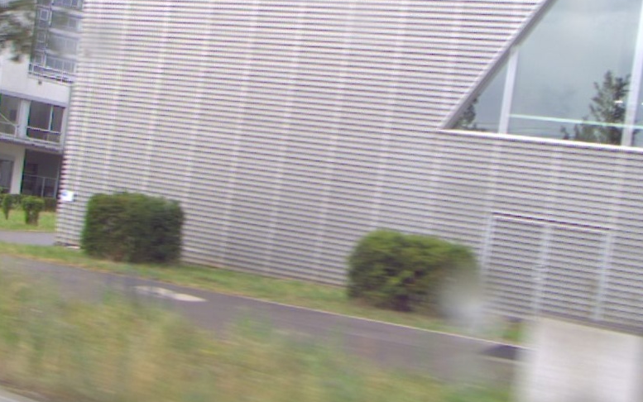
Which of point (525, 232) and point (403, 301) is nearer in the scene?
point (403, 301)

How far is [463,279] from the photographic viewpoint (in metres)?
13.8

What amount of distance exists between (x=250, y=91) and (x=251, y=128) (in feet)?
2.86

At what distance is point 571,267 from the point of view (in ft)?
54.0

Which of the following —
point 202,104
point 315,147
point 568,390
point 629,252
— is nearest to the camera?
point 568,390

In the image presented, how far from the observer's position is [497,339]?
1200cm

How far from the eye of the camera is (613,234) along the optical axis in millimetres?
16185

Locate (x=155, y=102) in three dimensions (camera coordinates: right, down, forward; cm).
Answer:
(-419, -236, 2078)

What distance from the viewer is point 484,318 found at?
53.3ft

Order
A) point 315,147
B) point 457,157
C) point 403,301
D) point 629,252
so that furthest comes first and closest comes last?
point 315,147
point 457,157
point 629,252
point 403,301

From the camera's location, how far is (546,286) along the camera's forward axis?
16.6m

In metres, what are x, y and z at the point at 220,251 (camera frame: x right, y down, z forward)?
(-2.43, 1.19, 19.73)

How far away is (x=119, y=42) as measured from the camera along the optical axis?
2139cm

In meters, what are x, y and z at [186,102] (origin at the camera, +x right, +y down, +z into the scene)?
(-3.35, -2.34, 20.50)

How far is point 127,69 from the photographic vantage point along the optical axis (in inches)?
837

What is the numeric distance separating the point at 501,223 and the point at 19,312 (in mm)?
11578

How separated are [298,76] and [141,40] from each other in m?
4.59

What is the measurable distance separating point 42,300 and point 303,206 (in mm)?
10555

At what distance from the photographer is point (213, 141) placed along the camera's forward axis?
65.8 ft

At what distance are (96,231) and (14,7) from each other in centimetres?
679

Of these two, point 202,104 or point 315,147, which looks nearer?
point 315,147

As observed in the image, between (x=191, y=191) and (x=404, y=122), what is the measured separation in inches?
222

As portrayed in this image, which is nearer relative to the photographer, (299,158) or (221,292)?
(221,292)
